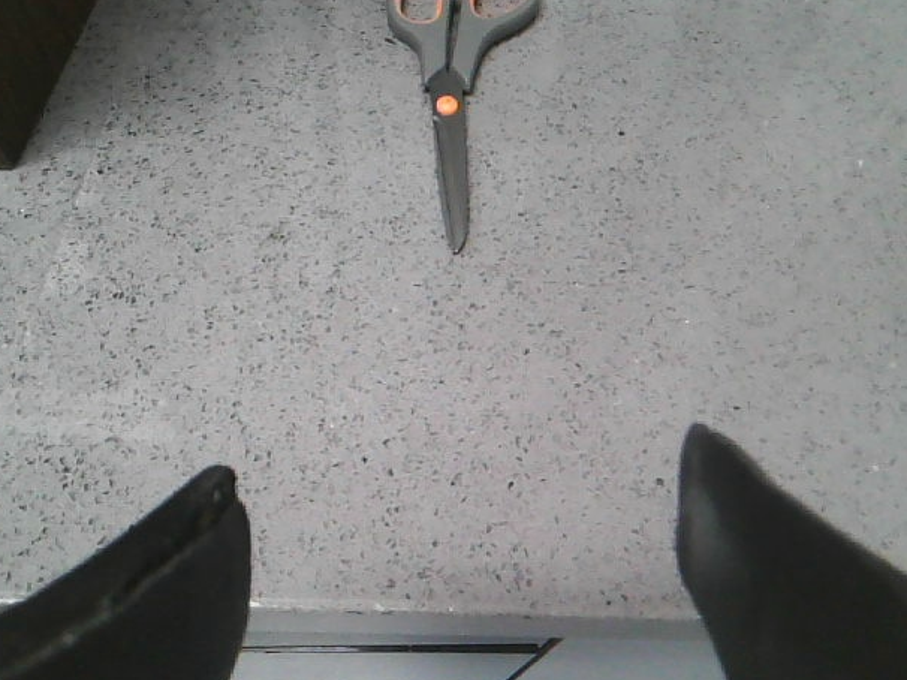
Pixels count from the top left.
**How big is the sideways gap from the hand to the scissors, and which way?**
left: 0.6 centimeters

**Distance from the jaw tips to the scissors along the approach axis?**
29.5 centimeters

